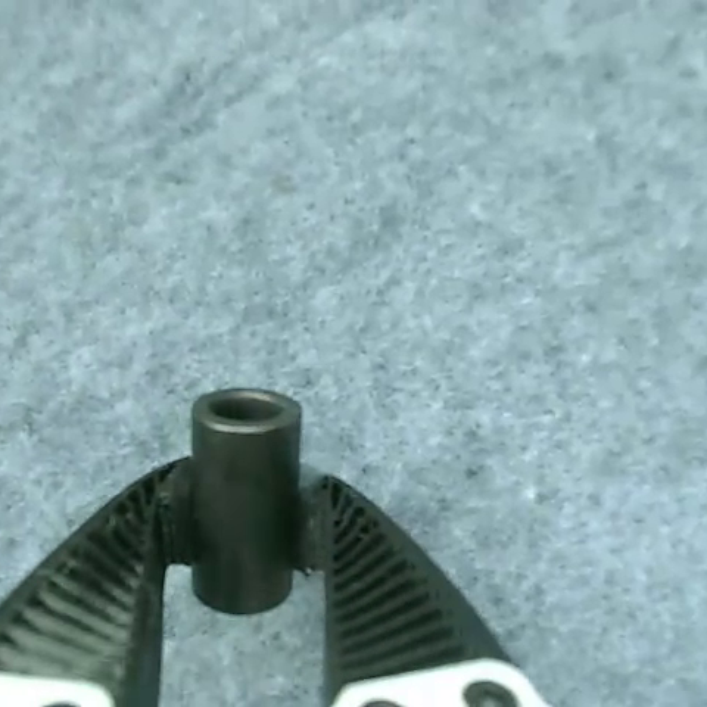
To fit around the black sleeve located at (246, 442), the fingers should spread 1.9 cm.
Lengthwise, the black sleeve located at (246, 442) comes in at around 3.9 cm.
